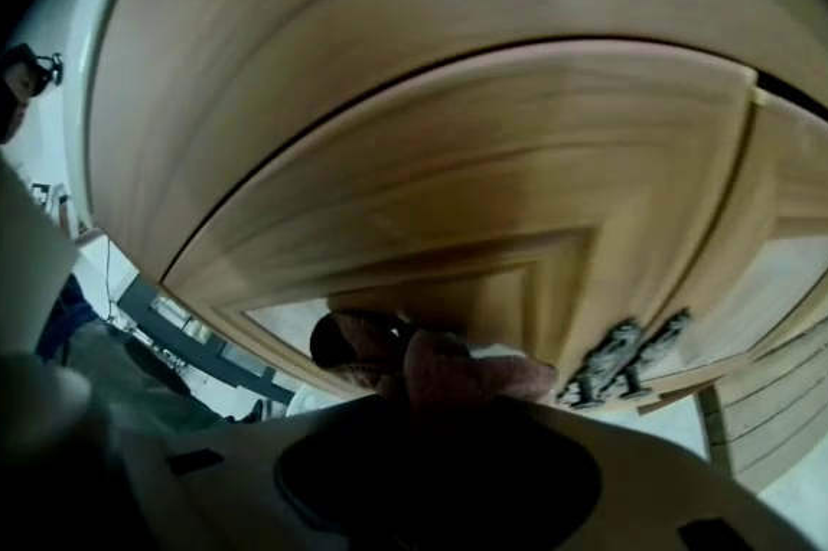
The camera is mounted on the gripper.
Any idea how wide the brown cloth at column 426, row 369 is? 37 millimetres
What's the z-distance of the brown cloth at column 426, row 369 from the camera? 93 millimetres
